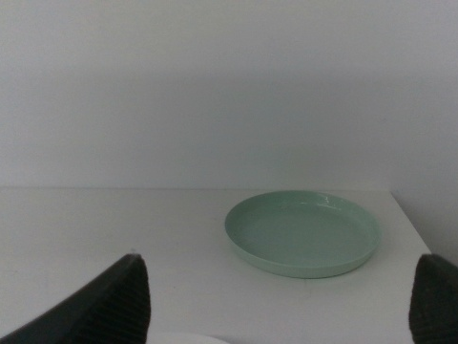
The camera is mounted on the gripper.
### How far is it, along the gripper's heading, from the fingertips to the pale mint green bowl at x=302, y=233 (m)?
~0.387 metres

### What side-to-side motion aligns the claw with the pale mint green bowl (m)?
right: 0.049 metres

